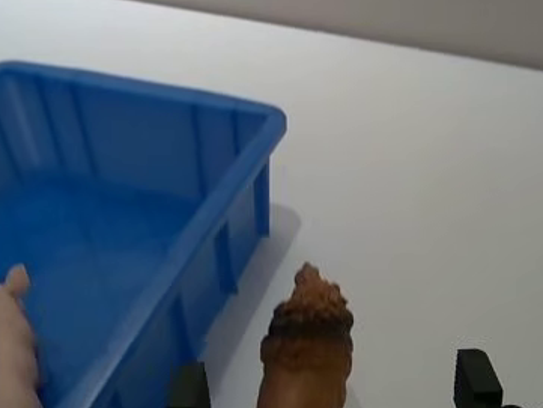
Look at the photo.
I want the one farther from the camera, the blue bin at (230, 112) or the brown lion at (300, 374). The blue bin.
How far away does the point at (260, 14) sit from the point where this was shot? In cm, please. 57.8 cm.
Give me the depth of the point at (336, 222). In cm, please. 35.2 cm.
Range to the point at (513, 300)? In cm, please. 30.2 cm.
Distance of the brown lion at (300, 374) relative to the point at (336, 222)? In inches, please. 6.2 in.
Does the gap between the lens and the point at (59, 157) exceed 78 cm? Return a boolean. False
